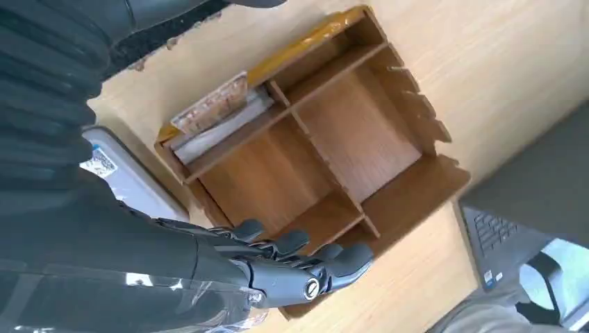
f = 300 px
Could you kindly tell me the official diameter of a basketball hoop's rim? 18 inches (about 46 cm)
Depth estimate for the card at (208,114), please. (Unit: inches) 8.5
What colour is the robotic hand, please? The robotic hand is black.
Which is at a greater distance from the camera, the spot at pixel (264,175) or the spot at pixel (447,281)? spot at pixel (447,281)
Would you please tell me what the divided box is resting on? The divided box is resting on a light wooden tabletop.
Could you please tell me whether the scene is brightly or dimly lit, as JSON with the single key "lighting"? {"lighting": "bright"}
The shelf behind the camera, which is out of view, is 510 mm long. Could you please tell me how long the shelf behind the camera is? The shelf behind the camera is 510 mm long.
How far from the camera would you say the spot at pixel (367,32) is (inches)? 10.2
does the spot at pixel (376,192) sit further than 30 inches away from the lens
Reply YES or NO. NO
